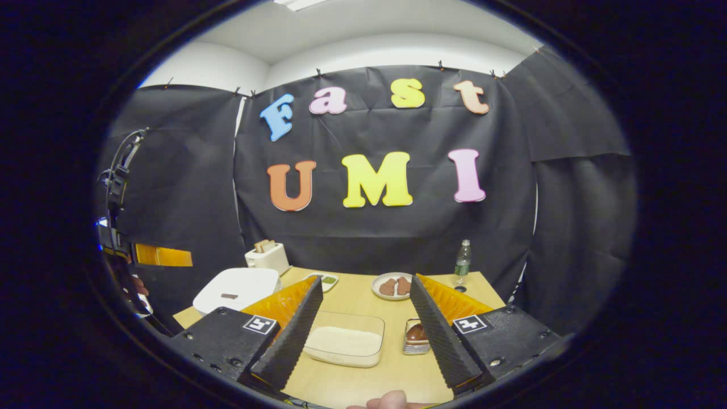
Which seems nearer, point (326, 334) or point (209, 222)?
point (326, 334)

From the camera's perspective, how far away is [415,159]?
2.904 feet

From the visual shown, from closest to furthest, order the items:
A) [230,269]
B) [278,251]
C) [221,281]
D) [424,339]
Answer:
[424,339] → [221,281] → [230,269] → [278,251]

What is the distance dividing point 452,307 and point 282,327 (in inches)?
3.88

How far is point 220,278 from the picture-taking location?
16.19 inches

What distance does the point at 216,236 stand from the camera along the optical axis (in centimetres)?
84.2

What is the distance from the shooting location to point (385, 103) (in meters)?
0.901

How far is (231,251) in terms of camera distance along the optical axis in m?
0.874

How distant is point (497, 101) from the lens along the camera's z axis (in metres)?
0.731

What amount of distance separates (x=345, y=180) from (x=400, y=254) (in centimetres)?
51.8

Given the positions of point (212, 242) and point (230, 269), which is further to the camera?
point (212, 242)

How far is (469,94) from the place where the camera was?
2.609 feet

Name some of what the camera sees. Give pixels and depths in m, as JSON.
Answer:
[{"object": "wooden spoon", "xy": [417, 332], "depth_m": 0.332}]

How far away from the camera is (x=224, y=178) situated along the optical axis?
85.6 centimetres

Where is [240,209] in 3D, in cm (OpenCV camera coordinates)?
(-76.9, 0.3, 94.0)

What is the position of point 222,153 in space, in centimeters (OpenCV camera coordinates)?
(-89.3, -39.9, 83.6)

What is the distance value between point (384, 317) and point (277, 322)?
569 millimetres

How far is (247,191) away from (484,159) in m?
1.357
